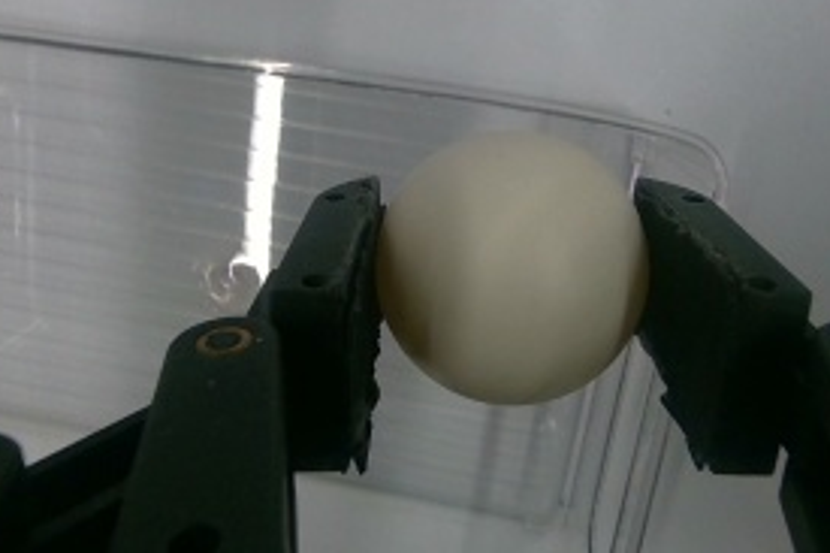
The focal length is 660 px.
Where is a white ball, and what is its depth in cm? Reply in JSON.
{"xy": [514, 267], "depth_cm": 7.5}
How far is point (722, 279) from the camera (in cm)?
7.2
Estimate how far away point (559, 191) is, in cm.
8.1
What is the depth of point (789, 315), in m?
0.068
